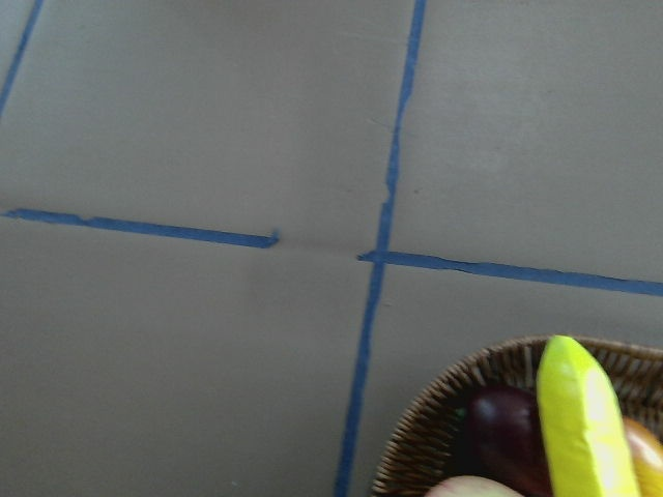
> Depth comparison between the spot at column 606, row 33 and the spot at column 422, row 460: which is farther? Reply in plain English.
Checking the spot at column 606, row 33 against the spot at column 422, row 460, the farther from the camera turns out to be the spot at column 606, row 33.
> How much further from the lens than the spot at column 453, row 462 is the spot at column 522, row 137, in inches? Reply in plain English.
The difference in camera distance, the spot at column 522, row 137 minus the spot at column 453, row 462, is 2.6 in.
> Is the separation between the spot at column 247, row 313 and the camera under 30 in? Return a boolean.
True
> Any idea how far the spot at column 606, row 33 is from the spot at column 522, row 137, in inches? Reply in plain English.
Going straight from the spot at column 606, row 33 to the spot at column 522, row 137 covers 4.7 in.
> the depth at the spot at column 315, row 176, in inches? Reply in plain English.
The spot at column 315, row 176 appears at a camera distance of 15.9 in.
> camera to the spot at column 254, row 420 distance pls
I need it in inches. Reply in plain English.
From the lens, the spot at column 254, row 420 is about 14.1 in away.
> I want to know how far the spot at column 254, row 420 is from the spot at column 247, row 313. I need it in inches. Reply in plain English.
The distance from the spot at column 254, row 420 to the spot at column 247, row 313 is 3.2 in.
